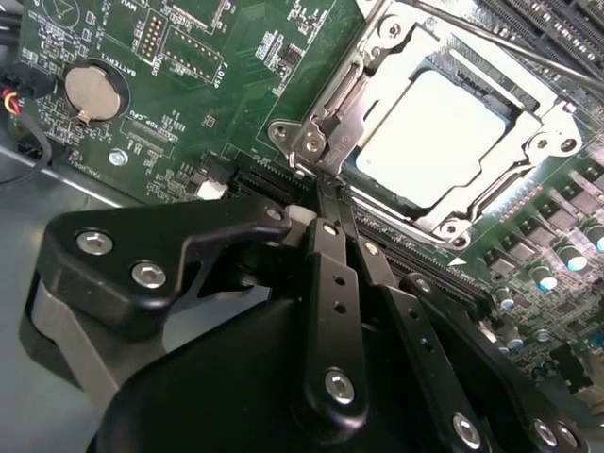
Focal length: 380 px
Point <341, 287> further away than point <55, 137>? Reply YES or NO. NO.
I need to know: is point <477, 234> nearer the camera than point <158, 58> is? Reply YES or NO. NO.
Point <529, 225> or point <380, 121>: which one is farther away from the camera? Point <529, 225>.
